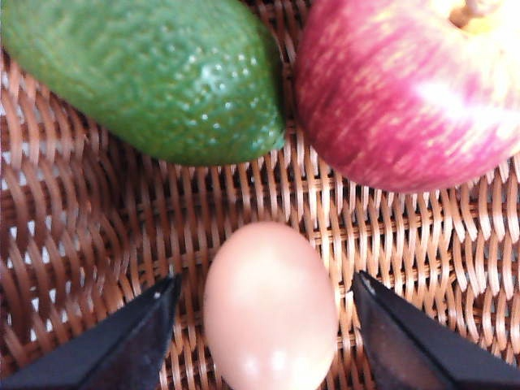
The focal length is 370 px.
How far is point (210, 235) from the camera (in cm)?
14.1
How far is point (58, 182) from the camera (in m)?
0.114
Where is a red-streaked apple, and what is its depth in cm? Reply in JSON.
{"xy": [406, 90], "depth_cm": 7.4}
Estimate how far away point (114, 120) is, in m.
0.091
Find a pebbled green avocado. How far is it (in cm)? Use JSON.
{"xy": [155, 77], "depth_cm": 8.4}
